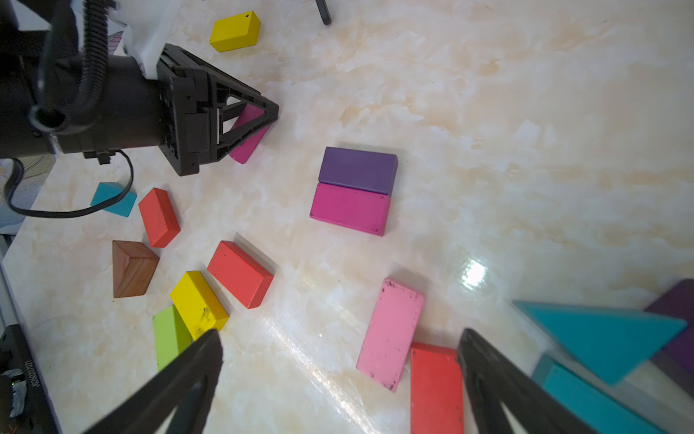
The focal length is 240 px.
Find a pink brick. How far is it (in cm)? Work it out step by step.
Pixel: (401, 302)
Edges: (368, 327), (411, 341)
Apparent size = √((411 - 368)² + (341 - 327)²) = 45 px
Real size ≈ 2.9 cm
Distance from the camera = focal length × real size / apparent size = 240 × 2.9 / 45 = 15.5 cm
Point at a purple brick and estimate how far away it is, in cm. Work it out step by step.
Pixel: (355, 169)
Edges: (323, 162), (395, 175)
Apparent size = √((395 - 323)² + (175 - 162)²) = 73 px
Real size ≈ 6.1 cm
Distance from the camera = focal length × real size / apparent size = 240 × 6.1 / 73 = 20.1 cm
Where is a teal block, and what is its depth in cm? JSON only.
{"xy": [611, 339], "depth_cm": 11.2}
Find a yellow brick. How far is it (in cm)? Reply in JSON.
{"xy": [203, 314], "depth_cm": 22.0}
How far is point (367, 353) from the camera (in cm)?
16.5
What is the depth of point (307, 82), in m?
0.25
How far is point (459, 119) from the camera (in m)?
0.18
